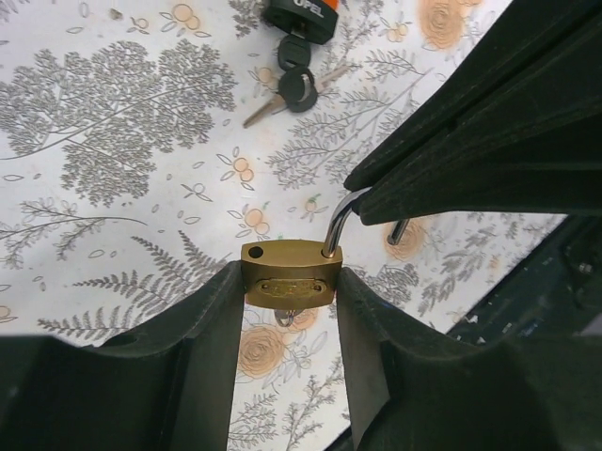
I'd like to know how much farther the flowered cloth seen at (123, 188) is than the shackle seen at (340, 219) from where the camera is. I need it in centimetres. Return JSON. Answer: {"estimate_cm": 9.1}
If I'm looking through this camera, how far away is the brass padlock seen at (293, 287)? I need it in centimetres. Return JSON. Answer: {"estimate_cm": 13.9}
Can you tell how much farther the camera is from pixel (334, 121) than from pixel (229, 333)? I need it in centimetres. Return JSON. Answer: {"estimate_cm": 18.4}
